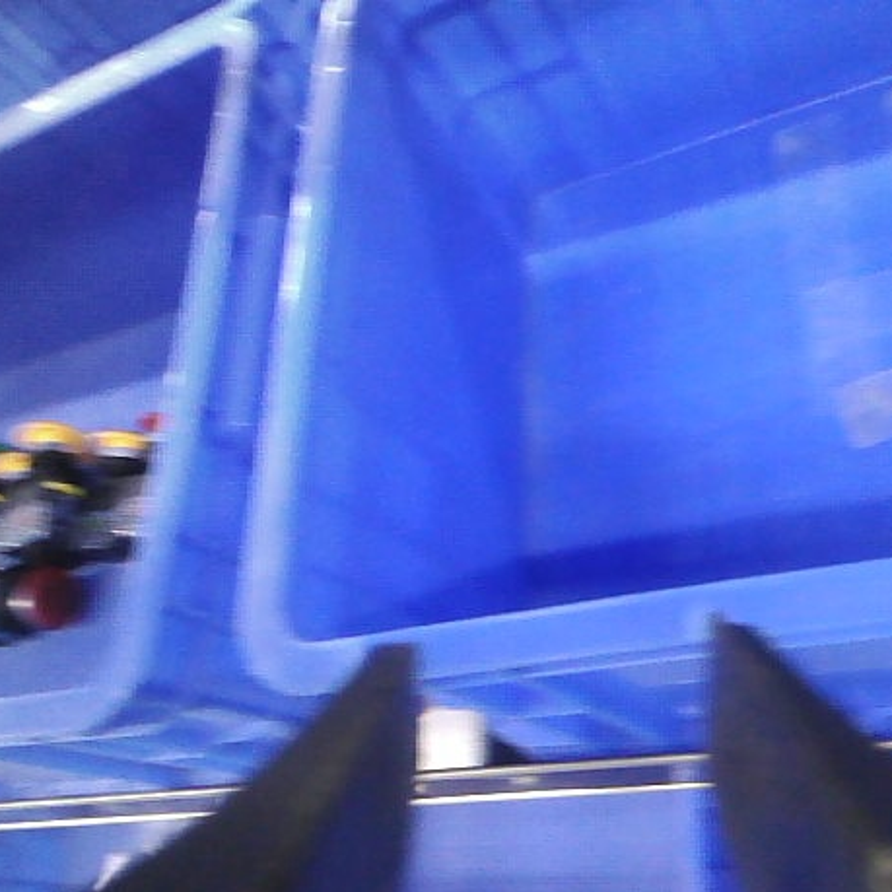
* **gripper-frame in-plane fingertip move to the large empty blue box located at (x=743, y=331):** Right by 0.09 metres, down by 0.03 metres.
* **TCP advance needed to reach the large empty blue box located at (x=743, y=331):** 0.33 metres.
